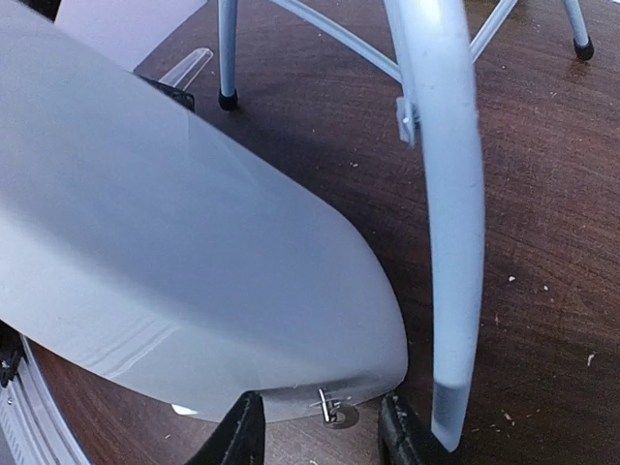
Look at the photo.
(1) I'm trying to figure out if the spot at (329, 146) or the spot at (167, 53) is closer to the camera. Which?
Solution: spot at (329, 146)
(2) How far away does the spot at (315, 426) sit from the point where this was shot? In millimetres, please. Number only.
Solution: 159
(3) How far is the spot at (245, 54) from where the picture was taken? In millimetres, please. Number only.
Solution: 369
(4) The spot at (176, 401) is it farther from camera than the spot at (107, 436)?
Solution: No
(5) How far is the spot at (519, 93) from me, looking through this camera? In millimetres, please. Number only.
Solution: 213
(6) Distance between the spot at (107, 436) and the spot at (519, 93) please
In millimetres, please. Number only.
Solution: 430
